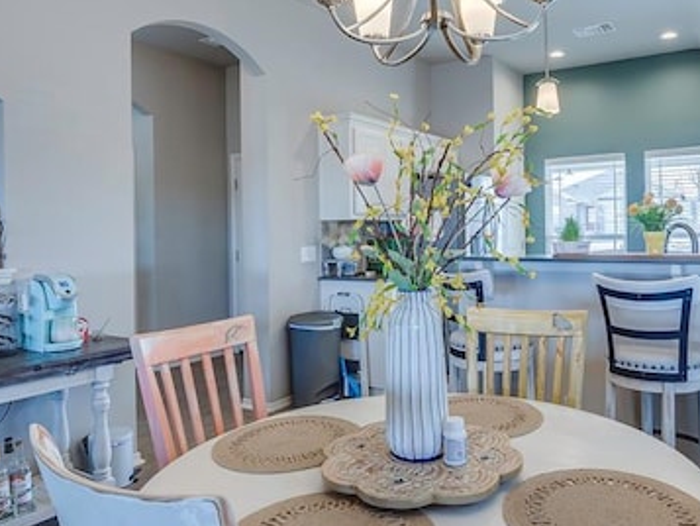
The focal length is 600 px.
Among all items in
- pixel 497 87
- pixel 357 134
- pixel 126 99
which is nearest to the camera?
pixel 126 99

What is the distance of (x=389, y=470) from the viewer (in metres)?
1.39

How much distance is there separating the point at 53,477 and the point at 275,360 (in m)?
3.70

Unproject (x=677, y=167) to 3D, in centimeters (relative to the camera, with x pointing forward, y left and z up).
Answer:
(633, -369, 107)

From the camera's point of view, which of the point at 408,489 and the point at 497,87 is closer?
the point at 408,489

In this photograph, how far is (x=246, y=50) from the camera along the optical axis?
425cm

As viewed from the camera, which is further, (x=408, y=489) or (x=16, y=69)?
(x=16, y=69)

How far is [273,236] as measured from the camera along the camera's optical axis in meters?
4.52

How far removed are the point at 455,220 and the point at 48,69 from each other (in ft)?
8.51

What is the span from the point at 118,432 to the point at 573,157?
568 cm

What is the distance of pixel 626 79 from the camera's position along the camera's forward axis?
21.3ft

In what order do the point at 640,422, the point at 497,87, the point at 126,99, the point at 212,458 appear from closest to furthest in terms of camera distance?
the point at 212,458, the point at 640,422, the point at 126,99, the point at 497,87

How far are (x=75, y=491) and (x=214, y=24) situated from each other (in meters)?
3.73

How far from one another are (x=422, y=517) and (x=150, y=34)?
5309 millimetres

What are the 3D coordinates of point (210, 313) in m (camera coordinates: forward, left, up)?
(6.59, 1.44, -0.51)

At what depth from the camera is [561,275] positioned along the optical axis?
3.17 metres

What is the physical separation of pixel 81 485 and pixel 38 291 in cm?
239

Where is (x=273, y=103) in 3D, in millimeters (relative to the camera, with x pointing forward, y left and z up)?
(4469, 550, 1192)

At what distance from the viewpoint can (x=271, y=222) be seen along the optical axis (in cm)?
450

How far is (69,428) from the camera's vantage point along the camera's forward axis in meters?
3.39

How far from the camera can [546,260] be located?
3.12 metres

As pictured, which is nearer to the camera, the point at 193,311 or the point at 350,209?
the point at 350,209

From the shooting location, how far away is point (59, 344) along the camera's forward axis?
2.98 m
